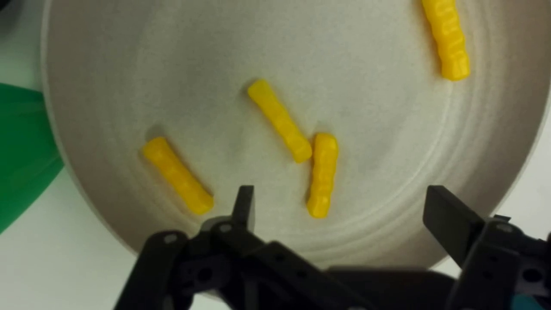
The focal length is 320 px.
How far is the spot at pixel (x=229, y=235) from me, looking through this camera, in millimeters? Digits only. 111
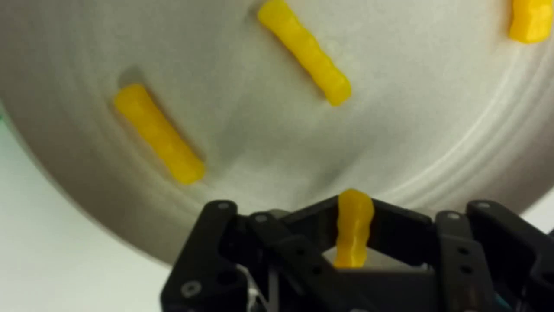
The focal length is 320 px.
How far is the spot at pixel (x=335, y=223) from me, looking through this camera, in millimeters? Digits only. 120
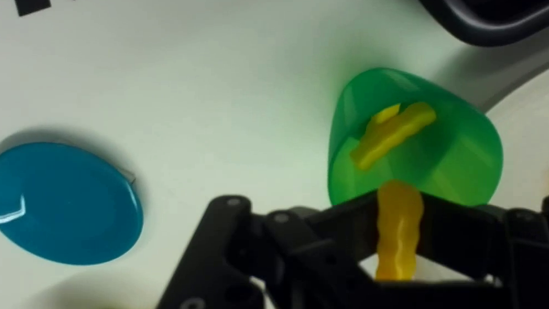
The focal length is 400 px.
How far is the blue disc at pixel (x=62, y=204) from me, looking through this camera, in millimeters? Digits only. 276
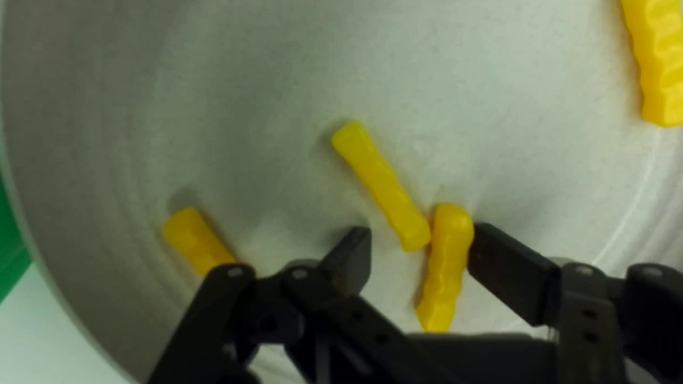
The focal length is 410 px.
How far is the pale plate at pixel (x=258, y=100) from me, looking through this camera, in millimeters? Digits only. 140
